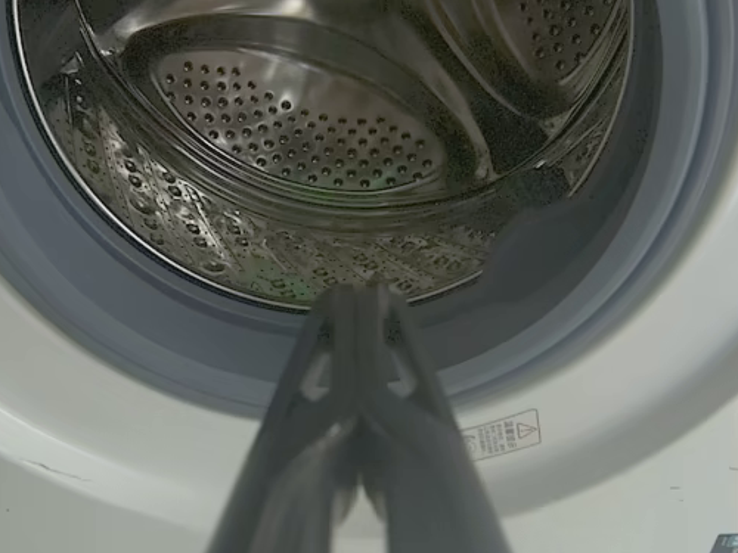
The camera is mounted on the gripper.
Of pixel <49, 497> and the drum located at <318, 47>, the one in front from the camera's view is pixel <49, 497>.
The estimated depth of pixel <568, 255> from the camera is 36 cm.
Pixel <651, 335> is at a depth of 36 cm.
